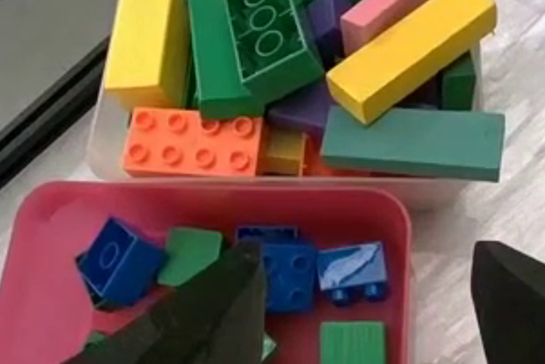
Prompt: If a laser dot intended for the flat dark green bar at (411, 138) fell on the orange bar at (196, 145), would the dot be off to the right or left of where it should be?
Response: left

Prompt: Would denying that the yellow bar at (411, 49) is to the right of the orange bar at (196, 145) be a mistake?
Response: yes

